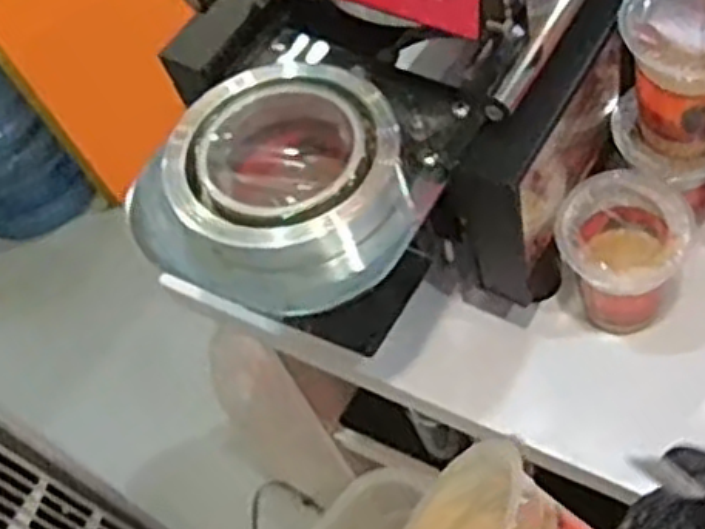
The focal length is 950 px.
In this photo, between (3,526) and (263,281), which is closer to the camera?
(263,281)

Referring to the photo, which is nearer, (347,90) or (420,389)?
(347,90)

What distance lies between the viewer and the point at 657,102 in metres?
0.587

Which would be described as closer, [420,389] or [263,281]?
[263,281]

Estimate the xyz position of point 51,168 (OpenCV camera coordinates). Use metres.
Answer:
(-0.549, -0.185, 2.009)

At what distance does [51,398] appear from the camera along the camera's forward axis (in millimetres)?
2036

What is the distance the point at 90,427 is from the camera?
6.780ft

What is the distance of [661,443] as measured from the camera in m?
0.623

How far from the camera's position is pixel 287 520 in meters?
1.572

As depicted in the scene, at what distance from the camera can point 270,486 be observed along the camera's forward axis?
1580 mm

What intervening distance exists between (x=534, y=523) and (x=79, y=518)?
0.521 metres

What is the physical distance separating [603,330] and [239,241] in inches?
10.87

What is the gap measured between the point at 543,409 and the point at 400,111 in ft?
0.749

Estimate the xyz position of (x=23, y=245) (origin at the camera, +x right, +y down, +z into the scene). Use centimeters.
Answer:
(-60.2, -3.6, 202.7)

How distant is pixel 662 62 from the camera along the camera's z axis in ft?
1.766

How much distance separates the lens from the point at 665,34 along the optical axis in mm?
542

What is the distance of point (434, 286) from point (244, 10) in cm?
23.7

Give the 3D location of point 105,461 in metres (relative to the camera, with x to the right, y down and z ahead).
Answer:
(-0.465, 0.395, 2.065)

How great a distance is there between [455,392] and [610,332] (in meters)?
0.119

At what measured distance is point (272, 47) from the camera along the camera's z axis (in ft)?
2.104

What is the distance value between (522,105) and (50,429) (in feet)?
5.448
